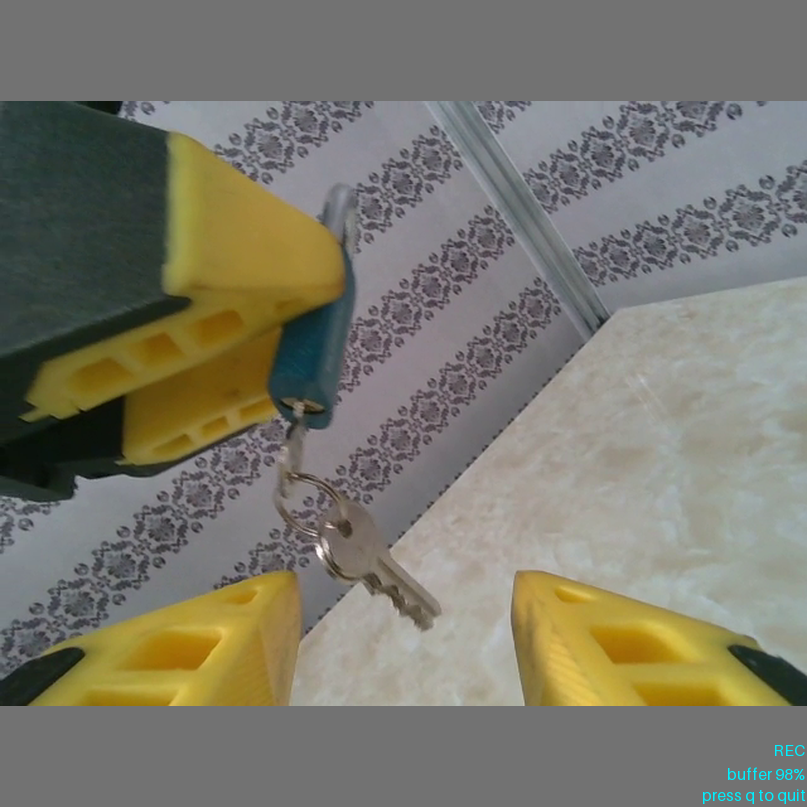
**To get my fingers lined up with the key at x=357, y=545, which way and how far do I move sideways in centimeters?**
left by 1.1 cm

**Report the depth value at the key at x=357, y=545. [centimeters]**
11.2 cm

